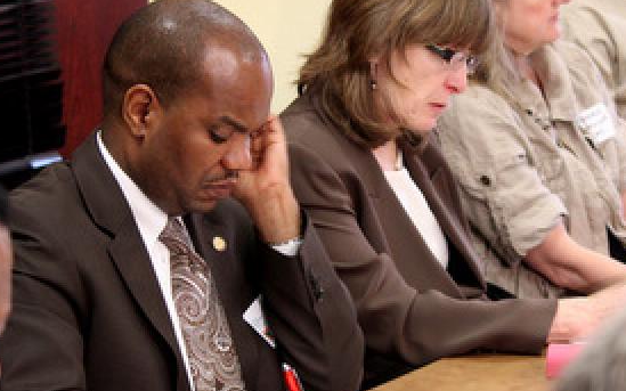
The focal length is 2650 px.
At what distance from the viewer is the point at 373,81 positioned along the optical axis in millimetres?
5887

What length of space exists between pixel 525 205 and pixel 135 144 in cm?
218

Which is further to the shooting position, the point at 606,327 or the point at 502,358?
the point at 502,358

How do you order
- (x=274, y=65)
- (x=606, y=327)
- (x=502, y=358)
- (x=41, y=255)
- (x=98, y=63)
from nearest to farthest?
1. (x=606, y=327)
2. (x=41, y=255)
3. (x=502, y=358)
4. (x=98, y=63)
5. (x=274, y=65)

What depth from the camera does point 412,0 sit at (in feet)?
19.0

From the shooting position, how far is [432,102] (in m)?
5.94

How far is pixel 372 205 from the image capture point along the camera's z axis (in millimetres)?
5585

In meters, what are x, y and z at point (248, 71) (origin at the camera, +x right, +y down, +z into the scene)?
(-0.11, -0.21, 4.40)

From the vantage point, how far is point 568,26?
344 inches

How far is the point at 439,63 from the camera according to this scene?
5930 millimetres

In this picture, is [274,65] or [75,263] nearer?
[75,263]

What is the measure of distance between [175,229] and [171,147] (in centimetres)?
21

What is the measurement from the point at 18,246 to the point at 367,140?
184 centimetres

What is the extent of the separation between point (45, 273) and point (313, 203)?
1.41 metres

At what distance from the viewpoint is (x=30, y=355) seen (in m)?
3.81

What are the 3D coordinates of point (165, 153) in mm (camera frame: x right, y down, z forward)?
(-240, -69, 4337)

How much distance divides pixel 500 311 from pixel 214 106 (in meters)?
0.94

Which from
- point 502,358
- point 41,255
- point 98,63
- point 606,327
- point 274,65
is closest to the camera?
point 606,327

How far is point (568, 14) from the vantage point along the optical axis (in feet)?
28.9

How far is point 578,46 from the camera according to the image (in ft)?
27.6

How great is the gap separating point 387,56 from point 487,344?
109 cm

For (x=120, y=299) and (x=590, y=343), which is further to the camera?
(x=120, y=299)

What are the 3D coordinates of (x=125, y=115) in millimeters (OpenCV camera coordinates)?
(-306, -131, 4354)
